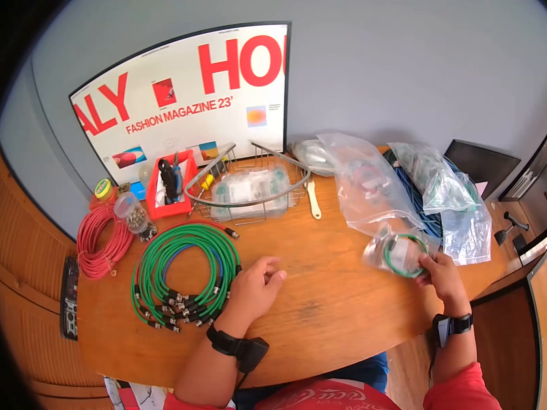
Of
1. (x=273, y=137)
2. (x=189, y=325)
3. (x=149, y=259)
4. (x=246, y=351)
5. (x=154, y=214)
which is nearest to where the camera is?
(x=246, y=351)

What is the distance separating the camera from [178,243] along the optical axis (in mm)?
462

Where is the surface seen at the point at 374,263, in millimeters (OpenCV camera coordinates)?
(213, 124, 395)

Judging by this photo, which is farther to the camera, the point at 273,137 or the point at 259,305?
the point at 273,137

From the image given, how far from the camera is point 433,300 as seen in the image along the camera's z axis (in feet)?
1.091

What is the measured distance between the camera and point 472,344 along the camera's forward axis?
19.1 centimetres

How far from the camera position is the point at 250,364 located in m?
0.281

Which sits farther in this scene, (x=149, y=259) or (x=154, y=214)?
(x=154, y=214)

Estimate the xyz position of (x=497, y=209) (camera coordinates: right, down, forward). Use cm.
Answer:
(241.4, -1.7, 129.1)

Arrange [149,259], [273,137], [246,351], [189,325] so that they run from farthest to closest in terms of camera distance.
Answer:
[273,137], [149,259], [189,325], [246,351]

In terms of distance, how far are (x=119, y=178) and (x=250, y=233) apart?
49.1 cm

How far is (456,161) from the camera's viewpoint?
743 mm

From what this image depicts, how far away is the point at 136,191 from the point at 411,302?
82.9 cm

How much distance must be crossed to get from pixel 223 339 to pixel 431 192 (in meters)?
0.551

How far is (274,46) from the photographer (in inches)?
14.37

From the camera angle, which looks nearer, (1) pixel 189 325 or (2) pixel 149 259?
(1) pixel 189 325

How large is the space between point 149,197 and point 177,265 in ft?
0.619

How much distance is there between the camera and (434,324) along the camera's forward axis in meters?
0.247

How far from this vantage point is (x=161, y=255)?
1.469 ft

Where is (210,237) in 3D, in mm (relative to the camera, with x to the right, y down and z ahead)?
(-146, 71, 464)

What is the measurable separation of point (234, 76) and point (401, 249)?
0.543 metres

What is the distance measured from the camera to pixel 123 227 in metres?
0.436

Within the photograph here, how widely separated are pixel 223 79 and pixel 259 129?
0.588ft
